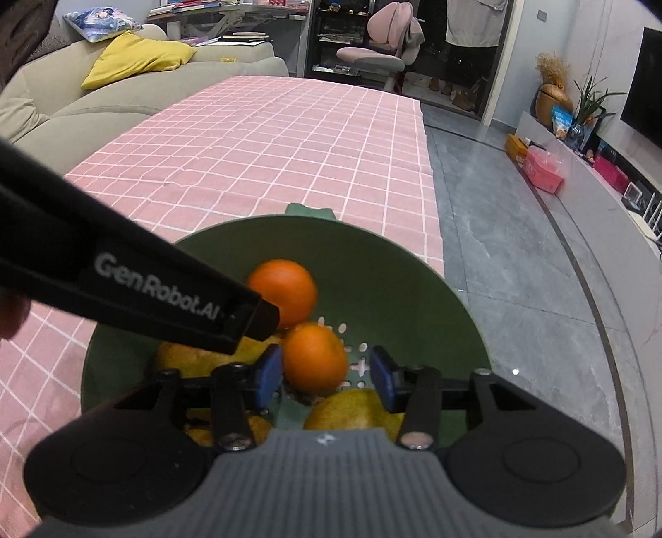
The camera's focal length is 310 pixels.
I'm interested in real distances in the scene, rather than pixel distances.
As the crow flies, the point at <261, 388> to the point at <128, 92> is 42.8 in.
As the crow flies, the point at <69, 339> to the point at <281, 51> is 112.5 in.
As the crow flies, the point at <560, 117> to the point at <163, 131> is 91.7 in.
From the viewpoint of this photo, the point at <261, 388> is 3.6 in away.
